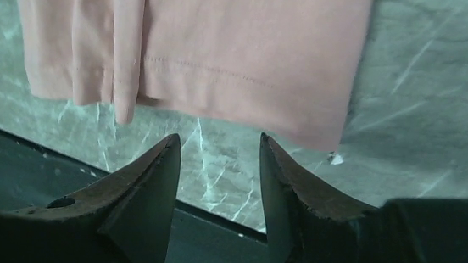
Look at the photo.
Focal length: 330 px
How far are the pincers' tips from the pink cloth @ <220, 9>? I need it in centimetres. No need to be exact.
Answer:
About 7 centimetres.
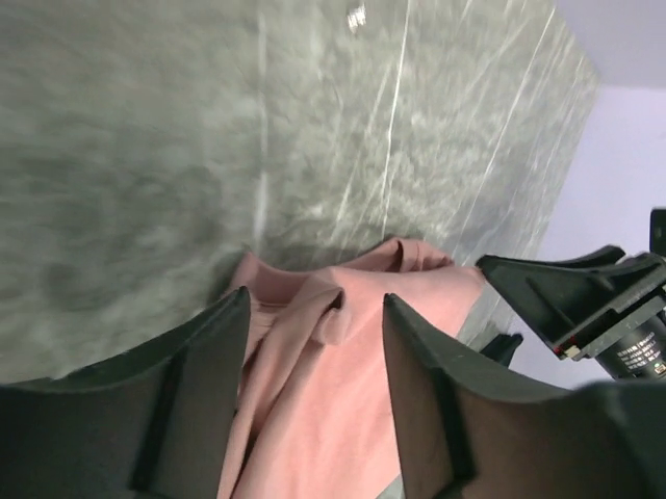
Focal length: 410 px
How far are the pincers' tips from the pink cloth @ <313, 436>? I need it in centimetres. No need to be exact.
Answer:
About 12 centimetres.
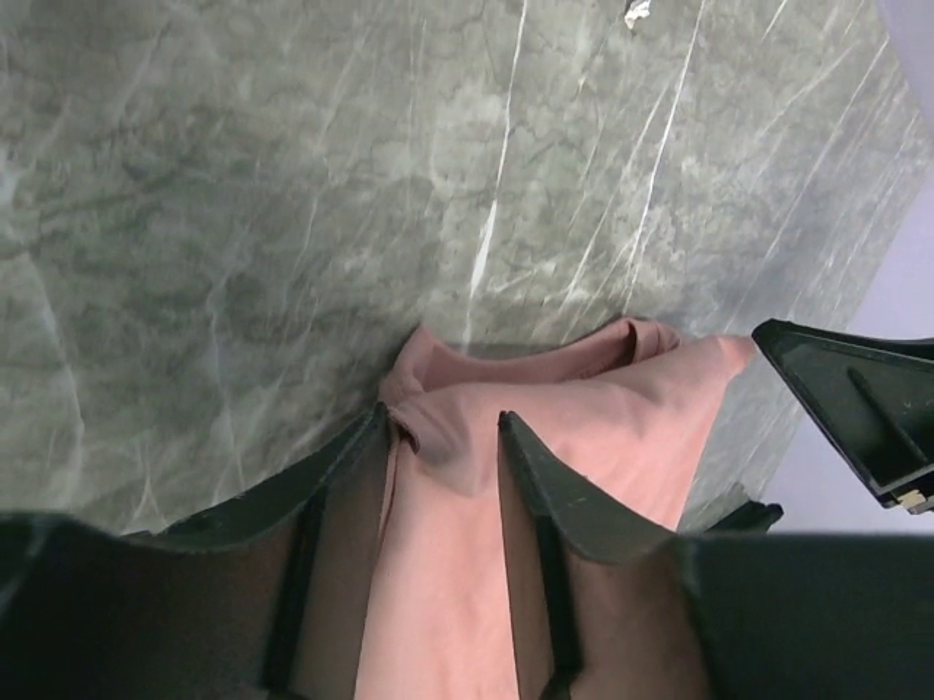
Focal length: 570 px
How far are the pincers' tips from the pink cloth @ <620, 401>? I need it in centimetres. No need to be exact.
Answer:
About 9 centimetres.
